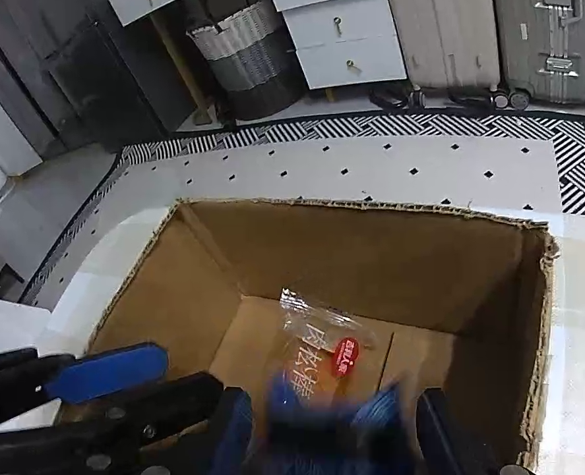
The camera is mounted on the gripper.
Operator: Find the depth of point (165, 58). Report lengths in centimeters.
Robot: 213.1 centimeters
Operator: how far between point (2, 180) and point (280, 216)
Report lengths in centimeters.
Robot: 436.0 centimeters
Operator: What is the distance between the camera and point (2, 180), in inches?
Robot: 132.4 inches
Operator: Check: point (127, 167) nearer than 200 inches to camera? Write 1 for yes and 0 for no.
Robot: 1
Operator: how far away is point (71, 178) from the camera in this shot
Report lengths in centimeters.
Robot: 260.3 centimeters
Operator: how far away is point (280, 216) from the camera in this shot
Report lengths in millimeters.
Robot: 246 millimeters
